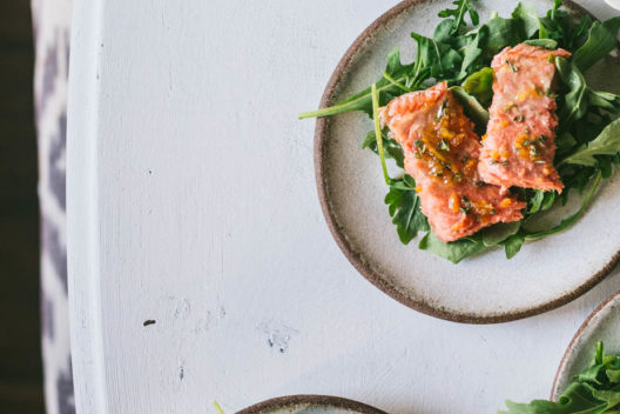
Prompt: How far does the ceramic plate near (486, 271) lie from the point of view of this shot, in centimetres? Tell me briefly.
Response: The distance between the lens and the ceramic plate near (486, 271) is 85.9 centimetres.

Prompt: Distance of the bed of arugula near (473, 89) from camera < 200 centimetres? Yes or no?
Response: Yes.

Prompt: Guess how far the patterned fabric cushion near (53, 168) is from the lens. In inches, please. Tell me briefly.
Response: The estimated depth of the patterned fabric cushion near (53, 168) from the camera is 35.6 inches.

